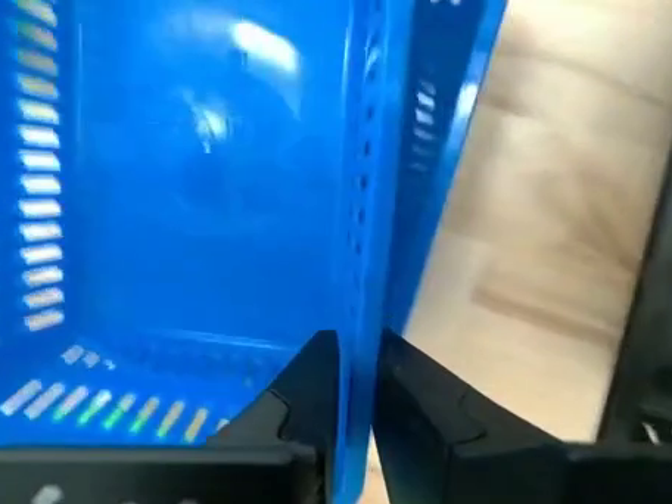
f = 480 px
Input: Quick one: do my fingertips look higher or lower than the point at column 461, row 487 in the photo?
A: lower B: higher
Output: B
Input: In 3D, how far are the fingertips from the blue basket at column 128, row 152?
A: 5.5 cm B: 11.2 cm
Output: B
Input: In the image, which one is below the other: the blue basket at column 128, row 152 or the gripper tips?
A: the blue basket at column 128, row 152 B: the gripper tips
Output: B
